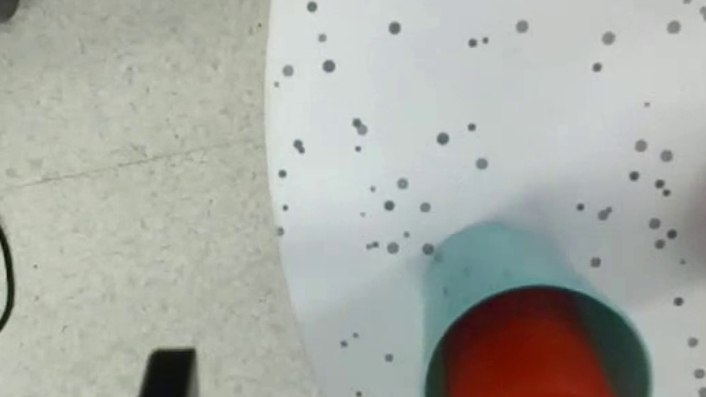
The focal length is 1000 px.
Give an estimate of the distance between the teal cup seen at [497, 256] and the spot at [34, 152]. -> Straight line: 66.1cm.
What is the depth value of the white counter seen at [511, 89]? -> Depth: 26.2cm.
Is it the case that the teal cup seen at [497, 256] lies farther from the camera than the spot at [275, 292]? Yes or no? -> no
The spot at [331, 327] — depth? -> 27.7cm from the camera.
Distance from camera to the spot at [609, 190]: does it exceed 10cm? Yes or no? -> yes
